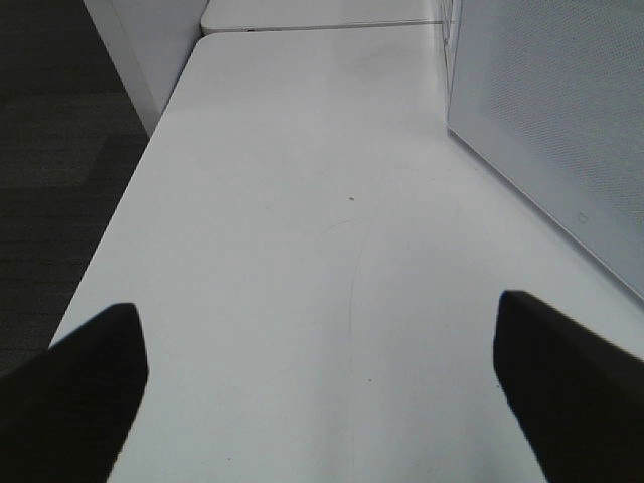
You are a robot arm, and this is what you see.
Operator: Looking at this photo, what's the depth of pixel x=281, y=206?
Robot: About 19.5 in.
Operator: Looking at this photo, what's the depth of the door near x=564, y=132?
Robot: About 15.0 in.
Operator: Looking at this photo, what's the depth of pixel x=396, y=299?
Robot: About 16.2 in.
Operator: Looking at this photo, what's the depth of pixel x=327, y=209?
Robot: About 19.1 in.
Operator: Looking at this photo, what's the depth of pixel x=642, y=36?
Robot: About 11.5 in.
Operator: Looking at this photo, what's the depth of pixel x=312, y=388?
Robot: About 14.5 in.
